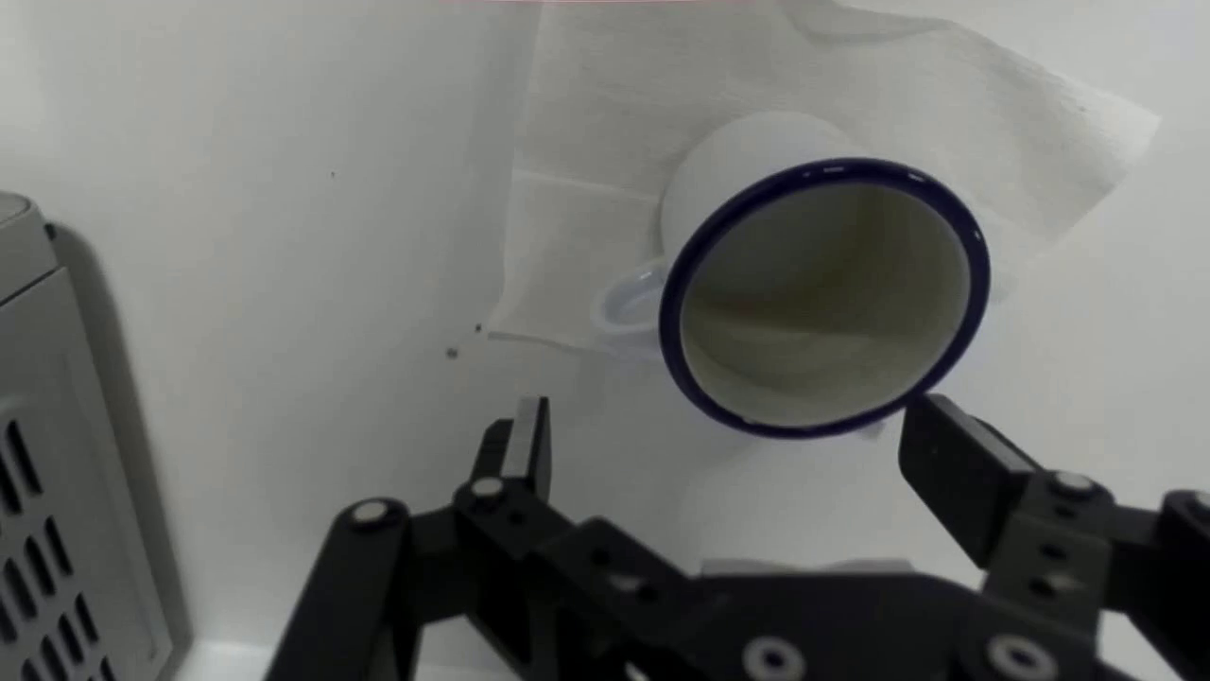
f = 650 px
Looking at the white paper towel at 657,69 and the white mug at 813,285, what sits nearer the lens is the white paper towel.
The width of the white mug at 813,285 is 11.2 cm.
